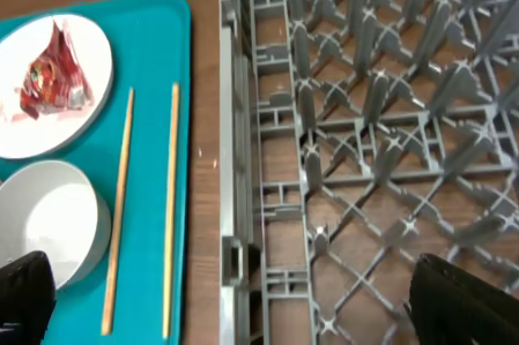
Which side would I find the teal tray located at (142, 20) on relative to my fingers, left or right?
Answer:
Left.
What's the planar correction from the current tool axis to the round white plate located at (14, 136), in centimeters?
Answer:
Left 24.4 centimeters / down 10.4 centimeters.
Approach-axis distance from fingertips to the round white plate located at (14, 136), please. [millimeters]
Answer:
~308 millimeters.
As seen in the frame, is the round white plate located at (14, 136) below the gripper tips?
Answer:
No.
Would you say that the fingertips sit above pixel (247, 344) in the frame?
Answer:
Yes.
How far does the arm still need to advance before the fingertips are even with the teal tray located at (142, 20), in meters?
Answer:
~0.396 meters.
